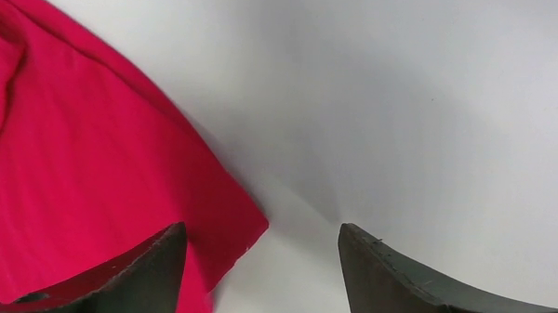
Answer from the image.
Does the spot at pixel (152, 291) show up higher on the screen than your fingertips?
No.
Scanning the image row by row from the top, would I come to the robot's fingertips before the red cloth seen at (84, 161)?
No.
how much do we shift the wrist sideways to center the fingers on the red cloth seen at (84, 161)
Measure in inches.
Left by 3.8 in.
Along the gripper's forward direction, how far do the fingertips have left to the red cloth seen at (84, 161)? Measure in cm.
5.5 cm.
